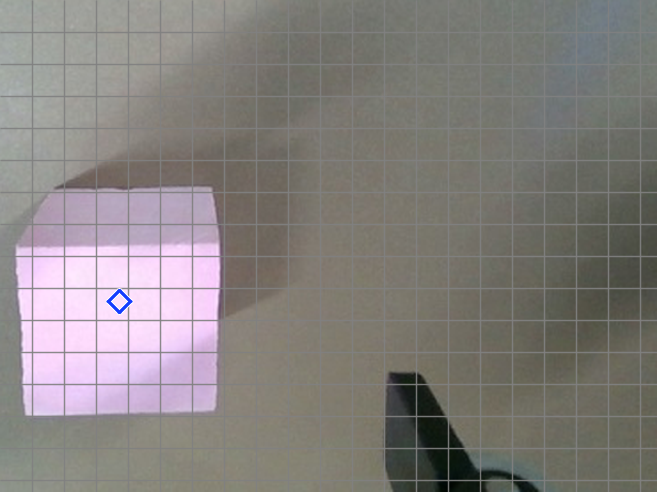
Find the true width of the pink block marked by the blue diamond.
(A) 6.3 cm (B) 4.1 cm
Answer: A
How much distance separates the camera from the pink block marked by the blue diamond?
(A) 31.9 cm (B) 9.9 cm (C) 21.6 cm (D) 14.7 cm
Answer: C
